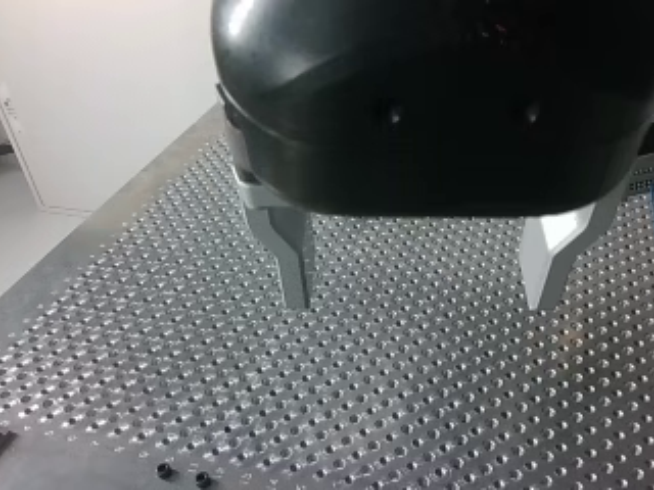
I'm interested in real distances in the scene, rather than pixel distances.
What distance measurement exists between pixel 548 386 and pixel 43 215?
2108 millimetres

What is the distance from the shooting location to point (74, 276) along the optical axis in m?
0.636

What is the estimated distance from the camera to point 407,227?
2.185 ft

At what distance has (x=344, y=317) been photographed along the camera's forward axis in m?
0.559

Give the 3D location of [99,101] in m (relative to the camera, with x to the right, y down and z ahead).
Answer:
(-0.641, -0.406, 1.832)

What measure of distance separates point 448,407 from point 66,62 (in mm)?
1661

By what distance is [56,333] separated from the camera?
569 millimetres

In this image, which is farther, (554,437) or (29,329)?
(29,329)

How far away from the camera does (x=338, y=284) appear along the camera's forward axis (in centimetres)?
59.6

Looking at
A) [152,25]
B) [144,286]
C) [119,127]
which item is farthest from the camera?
[119,127]

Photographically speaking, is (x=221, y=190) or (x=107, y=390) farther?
(x=221, y=190)

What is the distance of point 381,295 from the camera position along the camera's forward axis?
58.0 centimetres

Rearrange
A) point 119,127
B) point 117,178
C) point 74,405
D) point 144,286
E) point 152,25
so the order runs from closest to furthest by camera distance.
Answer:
point 74,405, point 144,286, point 152,25, point 119,127, point 117,178

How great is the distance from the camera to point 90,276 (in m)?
0.634

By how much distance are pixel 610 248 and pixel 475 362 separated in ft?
0.716

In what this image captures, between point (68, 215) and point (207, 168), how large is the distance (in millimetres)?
1579

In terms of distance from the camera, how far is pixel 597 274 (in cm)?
57.9

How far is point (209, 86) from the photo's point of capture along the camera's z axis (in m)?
1.687

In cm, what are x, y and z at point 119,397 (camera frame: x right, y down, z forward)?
(-16.3, 12.1, 50.3)

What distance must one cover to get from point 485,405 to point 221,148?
1.722 ft

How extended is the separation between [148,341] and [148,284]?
8.2cm

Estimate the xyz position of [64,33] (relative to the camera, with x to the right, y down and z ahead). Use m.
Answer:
(-0.691, -0.558, 1.726)
